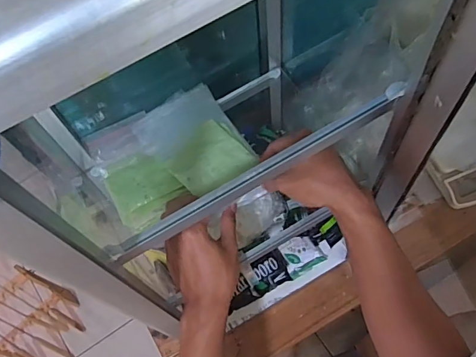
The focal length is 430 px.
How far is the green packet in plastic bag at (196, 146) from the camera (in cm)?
60.3
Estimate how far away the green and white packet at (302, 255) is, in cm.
77.8
